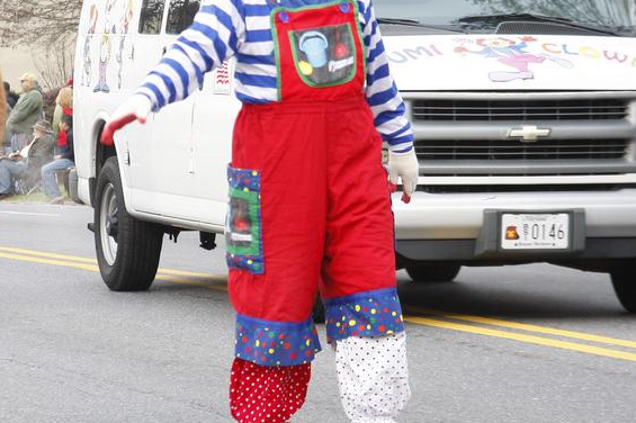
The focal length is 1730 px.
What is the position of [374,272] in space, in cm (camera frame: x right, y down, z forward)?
(17, 18, 519)

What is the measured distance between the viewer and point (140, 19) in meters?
10.4

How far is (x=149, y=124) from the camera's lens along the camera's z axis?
33.4 ft

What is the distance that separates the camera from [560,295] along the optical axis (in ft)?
34.2

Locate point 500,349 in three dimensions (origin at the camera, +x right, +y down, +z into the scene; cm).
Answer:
(84, 64, 806)

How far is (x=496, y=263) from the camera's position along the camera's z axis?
8.68m

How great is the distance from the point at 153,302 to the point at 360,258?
507 cm

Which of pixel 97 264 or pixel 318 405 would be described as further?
pixel 97 264

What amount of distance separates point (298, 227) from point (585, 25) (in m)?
4.35

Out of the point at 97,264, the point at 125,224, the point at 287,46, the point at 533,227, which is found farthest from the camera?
the point at 97,264

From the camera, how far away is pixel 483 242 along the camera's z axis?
835 cm

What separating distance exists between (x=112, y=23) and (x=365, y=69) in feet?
18.7

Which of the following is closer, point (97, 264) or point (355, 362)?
point (355, 362)

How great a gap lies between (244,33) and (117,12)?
5797 millimetres

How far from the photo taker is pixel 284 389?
528 cm

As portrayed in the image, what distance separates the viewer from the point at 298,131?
515 centimetres

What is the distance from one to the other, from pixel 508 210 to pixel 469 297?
79.6 inches

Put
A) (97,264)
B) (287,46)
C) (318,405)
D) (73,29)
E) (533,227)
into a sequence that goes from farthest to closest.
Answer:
1. (73,29)
2. (97,264)
3. (533,227)
4. (318,405)
5. (287,46)

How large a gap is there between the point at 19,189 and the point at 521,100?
16.7 m

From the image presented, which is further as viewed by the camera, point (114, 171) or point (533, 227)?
point (114, 171)

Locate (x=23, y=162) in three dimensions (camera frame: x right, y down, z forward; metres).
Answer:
(-4.14, -0.68, 24.13)

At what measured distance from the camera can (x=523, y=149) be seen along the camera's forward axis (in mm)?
8579

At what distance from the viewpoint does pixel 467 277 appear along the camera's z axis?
11.7m
